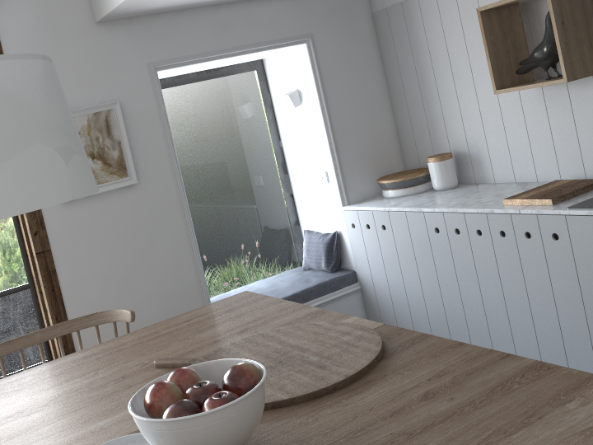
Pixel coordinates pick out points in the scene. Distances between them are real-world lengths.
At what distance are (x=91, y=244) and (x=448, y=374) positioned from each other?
8.29 ft

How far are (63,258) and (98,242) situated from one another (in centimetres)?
21

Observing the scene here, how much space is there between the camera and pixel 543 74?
12.7ft

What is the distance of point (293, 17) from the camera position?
178 inches

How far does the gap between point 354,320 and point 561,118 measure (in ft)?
6.76

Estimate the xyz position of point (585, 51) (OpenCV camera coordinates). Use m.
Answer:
(1.35, -0.81, 3.48)

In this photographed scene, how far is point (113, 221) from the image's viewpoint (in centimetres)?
395

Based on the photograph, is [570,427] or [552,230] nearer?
[570,427]

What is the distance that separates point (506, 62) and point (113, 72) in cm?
211

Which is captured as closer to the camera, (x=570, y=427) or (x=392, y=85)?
(x=570, y=427)

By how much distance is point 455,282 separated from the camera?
4044mm

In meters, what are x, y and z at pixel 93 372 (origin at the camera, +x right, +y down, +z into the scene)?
(-0.68, 0.50, 2.46)

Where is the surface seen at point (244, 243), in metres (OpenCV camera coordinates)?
(-0.36, 0.14, 5.05)

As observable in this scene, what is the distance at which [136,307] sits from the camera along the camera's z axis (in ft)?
13.2

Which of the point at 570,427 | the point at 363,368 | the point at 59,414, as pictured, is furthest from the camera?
the point at 59,414

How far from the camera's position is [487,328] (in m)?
3.94

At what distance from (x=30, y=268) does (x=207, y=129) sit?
1.58m

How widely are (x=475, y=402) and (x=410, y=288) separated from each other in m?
2.72

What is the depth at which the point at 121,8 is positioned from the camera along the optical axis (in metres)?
3.61

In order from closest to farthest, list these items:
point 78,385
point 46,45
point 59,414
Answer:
point 59,414 < point 78,385 < point 46,45

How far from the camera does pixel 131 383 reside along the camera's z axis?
89.4 inches

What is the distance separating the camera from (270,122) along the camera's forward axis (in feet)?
16.8

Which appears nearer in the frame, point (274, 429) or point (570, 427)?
point (570, 427)
